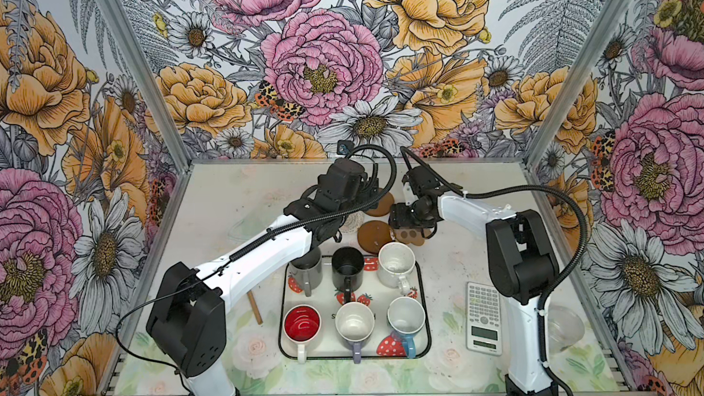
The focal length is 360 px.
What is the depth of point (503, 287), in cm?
60.7
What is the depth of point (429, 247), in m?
1.02
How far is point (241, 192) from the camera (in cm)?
116.1
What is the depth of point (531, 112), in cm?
114.6
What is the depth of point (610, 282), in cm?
92.2
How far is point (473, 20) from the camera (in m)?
0.93
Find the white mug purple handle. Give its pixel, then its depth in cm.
(354, 321), 87.8 cm
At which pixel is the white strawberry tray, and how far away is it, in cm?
(374, 318), 80.2 cm
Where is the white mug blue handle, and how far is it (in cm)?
(405, 315), 87.2 cm
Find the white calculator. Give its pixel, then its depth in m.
(484, 325), 0.873 m
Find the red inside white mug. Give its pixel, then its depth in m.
(302, 323), 0.860 m
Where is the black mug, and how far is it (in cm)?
(347, 262), 93.1 cm
